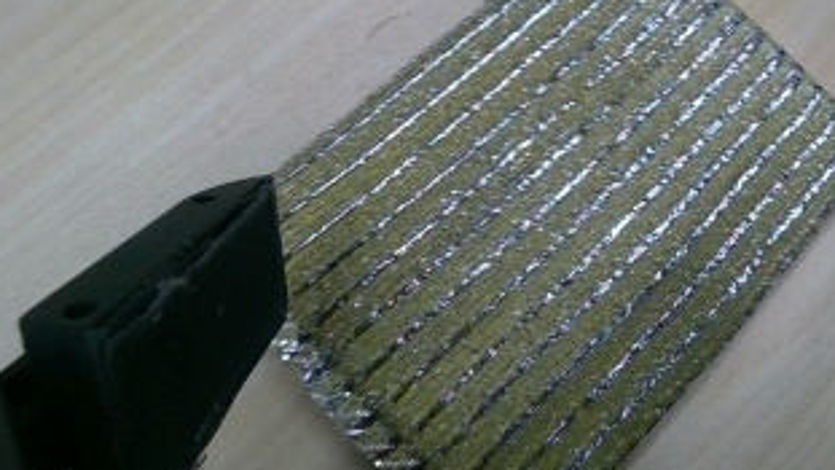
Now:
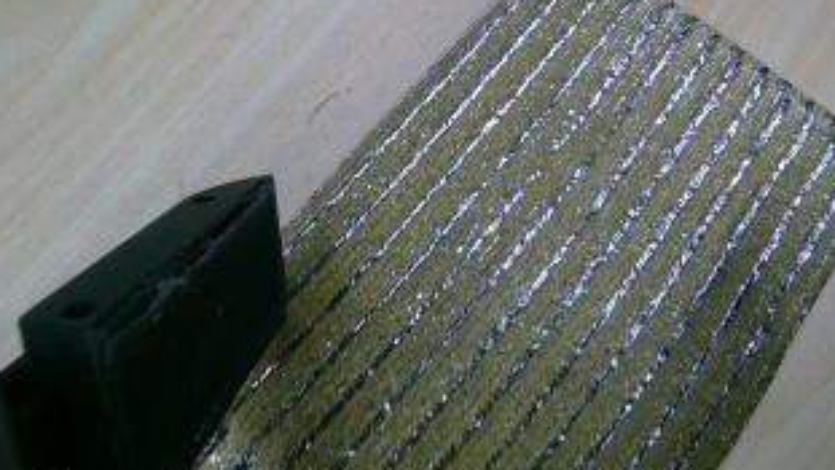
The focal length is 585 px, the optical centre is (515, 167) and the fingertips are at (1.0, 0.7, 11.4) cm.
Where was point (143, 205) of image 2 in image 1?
[212, 87]
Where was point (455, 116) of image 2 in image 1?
[504, 45]
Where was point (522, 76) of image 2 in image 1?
[567, 20]
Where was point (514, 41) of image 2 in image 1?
out of view
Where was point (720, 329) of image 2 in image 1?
[714, 262]
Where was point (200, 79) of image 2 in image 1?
out of view
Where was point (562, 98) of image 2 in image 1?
[600, 43]
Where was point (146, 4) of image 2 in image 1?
out of view
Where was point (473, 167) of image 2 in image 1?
[516, 90]
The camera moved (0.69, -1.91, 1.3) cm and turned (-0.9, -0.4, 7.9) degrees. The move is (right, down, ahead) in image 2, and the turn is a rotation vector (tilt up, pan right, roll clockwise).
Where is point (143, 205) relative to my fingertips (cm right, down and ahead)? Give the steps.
In image 1: (212, 87)
Lens distortion: small
With the camera's turn undone = (212, 87) rotated by (0.9, 0.4, -7.9) degrees = (208, 120)
Disparity in y = 120 - 205 = -85 px
Pixels from centre = 120 - 167 = -47 px
Depth = (focal length * move down - pixels from centre * move ahead) / disparity = (585 * (-1.91) - (-47) * 1.3) / (-85) = (-1117.35 - (-61.1)) / (-85) = -1056.25 / (-85) = 12.4 cm
Right of the camera = (x - centre x) * depth / focal length = (143 - 515) * 12.4 / 585 = -7.9 cm
Down from the camera = (y - centre y) * depth / focal length = (205 - 167) * 12.4 / 585 = 0.8 cm
Offset = (right, down, depth) - fingertips = (-7.9, 0.8, 12.4) - (1.0, 0.7, 11.4) = (-8.9, 0.1, 1.0) cm
Would closing now pinch that exact spot? no
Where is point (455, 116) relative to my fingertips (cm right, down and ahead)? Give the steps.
In image 1: (504, 45)
Lens distortion: small
With the camera's turn undone = (504, 45) rotated by (0.9, 0.4, -7.9) degrees = (491, 38)
Disparity in y = 38 - 116 = -78 px
Pixels from centre = 38 - 167 = -129 px
Depth = (focal length * move down - pixels from centre * move ahead) / disparity = (585 * (-1.91) - (-129) * 1.3) / (-78) = (-1117.35 - (-167.7)) / (-78) = -949.65 / (-78) = 12.2 cm
Right of the camera = (x - centre x) * depth / focal length = (455 - 515) * 12.2 / 585 = -1.3 cm
Down from the camera = (y - centre y) * depth / focal length = (116 - 167) * 12.2 / 585 = -1.1 cm
Offset = (right, down, depth) - fingertips = (-1.3, -1.1, 12.2) - (1.0, 0.7, 11.4) = (-2.3, -1.8, 0.8) cm
Would closing now pinch that exact spot? maybe
